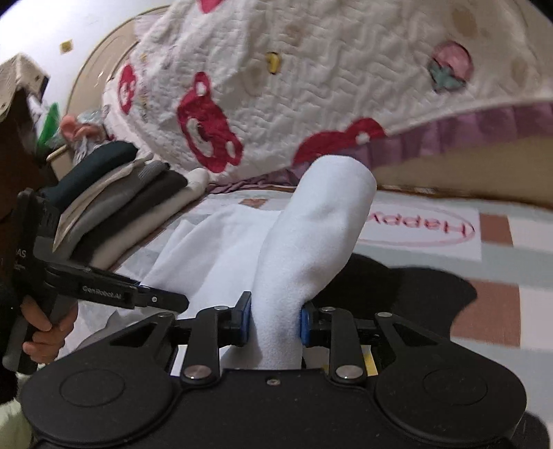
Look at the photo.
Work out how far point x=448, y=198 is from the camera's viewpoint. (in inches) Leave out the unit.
10.2
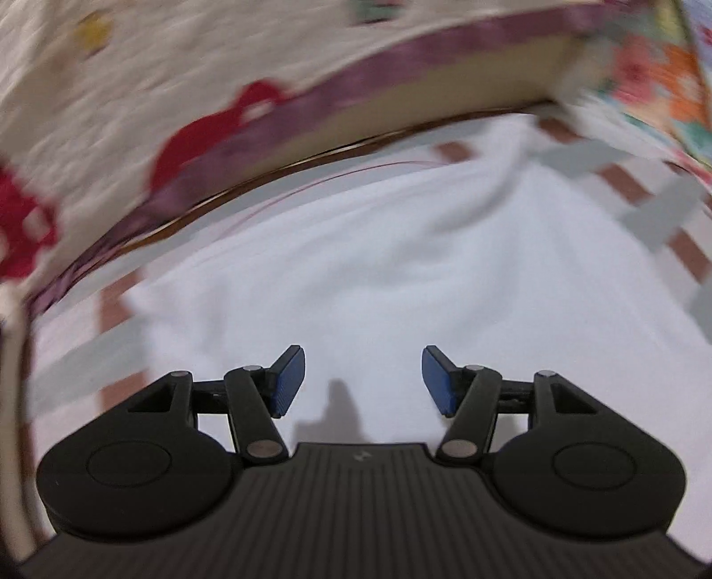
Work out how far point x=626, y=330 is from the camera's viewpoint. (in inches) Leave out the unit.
8.1
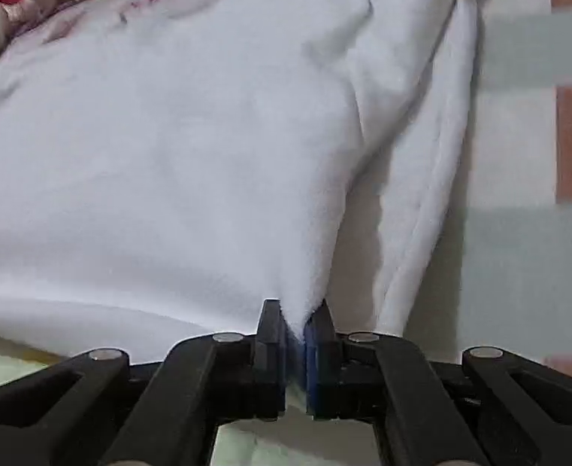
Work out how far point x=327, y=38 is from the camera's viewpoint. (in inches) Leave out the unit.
10.4
